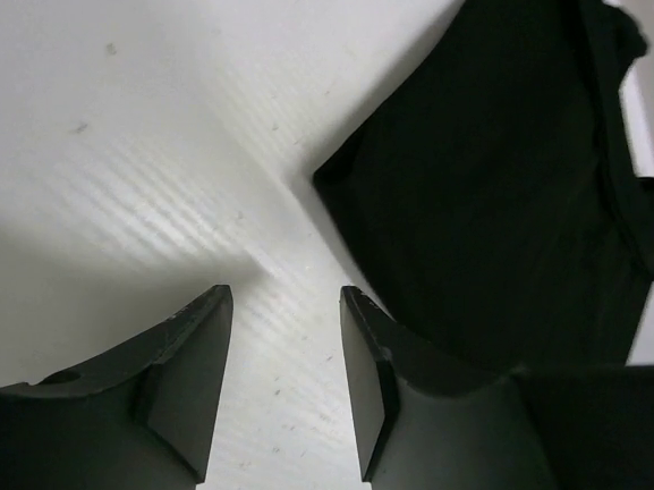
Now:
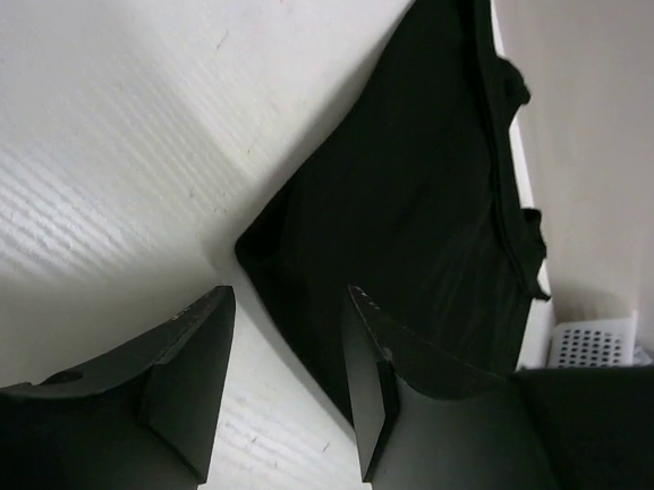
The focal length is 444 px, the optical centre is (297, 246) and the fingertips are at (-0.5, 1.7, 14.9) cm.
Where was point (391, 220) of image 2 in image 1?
[471, 171]
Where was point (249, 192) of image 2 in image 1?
[327, 129]
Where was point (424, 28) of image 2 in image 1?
out of view
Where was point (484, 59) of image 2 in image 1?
[587, 8]
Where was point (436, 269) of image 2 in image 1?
[525, 228]
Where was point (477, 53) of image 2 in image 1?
[579, 2]
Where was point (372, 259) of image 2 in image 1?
[449, 207]
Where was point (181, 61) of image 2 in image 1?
[266, 12]
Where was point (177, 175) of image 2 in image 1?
[262, 109]
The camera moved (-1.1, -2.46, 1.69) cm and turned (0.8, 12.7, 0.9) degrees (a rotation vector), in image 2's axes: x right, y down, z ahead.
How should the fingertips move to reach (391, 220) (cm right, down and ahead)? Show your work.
In image 1: (471, 171)
Lens distortion: small
Corrected for the turn = (471, 171) rotated by (-0.8, -12.7, -0.9) degrees = (364, 180)
Disparity in y = 180 - 220 = -40 px
Pixels from centre = 180 - 246 = -66 px
Depth = (focal length * move down - pixels from centre * move ahead) / disparity = (444 * (-2.46) - (-66) * 1.69) / (-40) = (-1092.24 - (-111.54)) / (-40) = -980.7 / (-40) = 24.5 cm
Right of the camera = (x - centre x) * depth / focal length = (391 - 297) * 24.5 / 444 = 5.2 cm
Down from the camera = (y - centre y) * depth / focal length = (220 - 246) * 24.5 / 444 = -1.4 cm
From the fingertips = (right, down, depth) - fingertips = (5.2, -1.4, 24.5) - (-0.5, 1.7, 14.9) = (5.7, -3.1, 9.6) cm
Between the fingers? no
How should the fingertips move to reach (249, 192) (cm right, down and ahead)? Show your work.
In image 1: (327, 129)
Lens distortion: small
Corrected for the turn = (327, 129) rotated by (-0.8, -12.7, -0.9) degrees = (226, 135)
Disparity in y = 135 - 192 = -57 px
Pixels from centre = 135 - 246 = -111 px
Depth = (focal length * move down - pixels from centre * move ahead) / disparity = (444 * (-2.46) - (-111) * 1.69) / (-57) = (-1092.24 - (-187.59)) / (-57) = -904.65 / (-57) = 15.9 cm
Right of the camera = (x - centre x) * depth / focal length = (249 - 297) * 15.9 / 444 = -1.7 cm
Down from the camera = (y - centre y) * depth / focal length = (192 - 246) * 15.9 / 444 = -1.9 cm
From the fingertips = (right, down, depth) - fingertips = (-1.7, -1.9, 15.9) - (-0.5, 1.7, 14.9) = (-1.2, -3.6, 1.0) cm
Between the fingers? no
